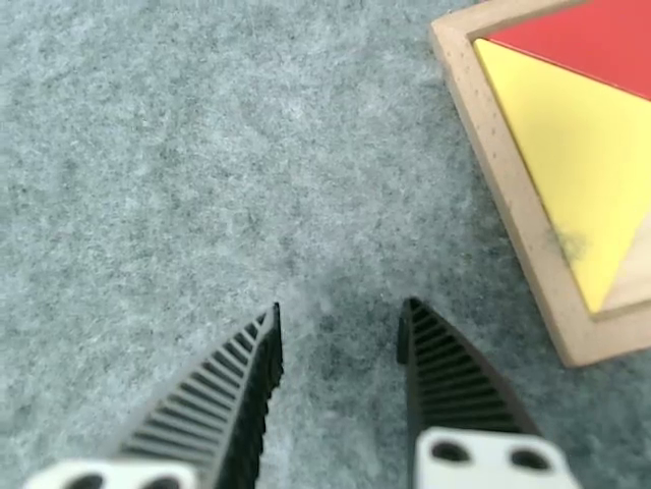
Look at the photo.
1. What distance is the surface at (309, 400) from the camera at? Spell it out.
Fifteen centimetres
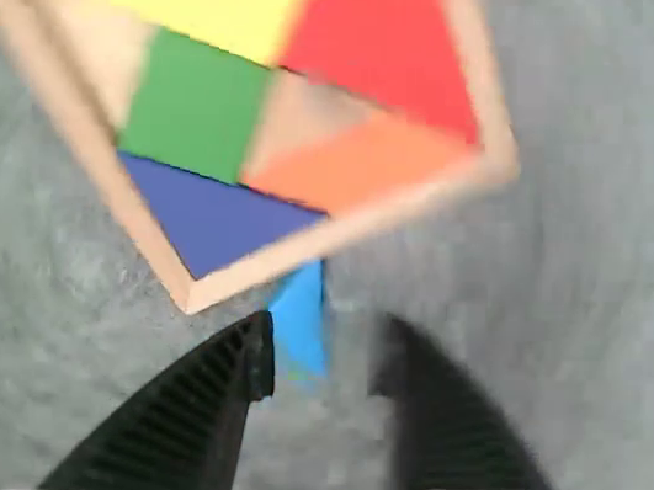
2. What distance is the surface at (527, 344) from the camera at? Spell it out.
Twenty-two centimetres
